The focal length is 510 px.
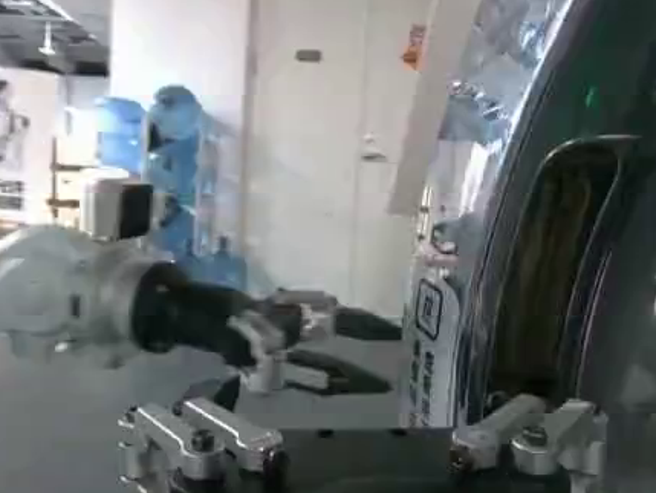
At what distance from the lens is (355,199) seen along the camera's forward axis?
10.315ft

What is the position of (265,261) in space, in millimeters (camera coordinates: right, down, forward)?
(-397, 93, 3204)

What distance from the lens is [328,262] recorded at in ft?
10.433

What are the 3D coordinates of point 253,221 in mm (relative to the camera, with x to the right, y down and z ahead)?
(-470, -156, 3186)

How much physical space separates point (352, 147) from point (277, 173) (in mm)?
488

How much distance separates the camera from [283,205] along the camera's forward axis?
124.94 inches

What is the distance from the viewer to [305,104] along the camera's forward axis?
3124 mm

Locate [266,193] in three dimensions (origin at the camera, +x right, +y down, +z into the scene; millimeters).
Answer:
(-382, -325, 3172)

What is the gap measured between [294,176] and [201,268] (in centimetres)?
82.8

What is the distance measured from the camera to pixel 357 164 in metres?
3.130

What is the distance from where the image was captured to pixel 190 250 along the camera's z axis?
269.6 cm

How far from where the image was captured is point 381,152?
10.216ft

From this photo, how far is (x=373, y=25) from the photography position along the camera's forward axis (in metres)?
3.056

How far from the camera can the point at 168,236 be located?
8.864 feet
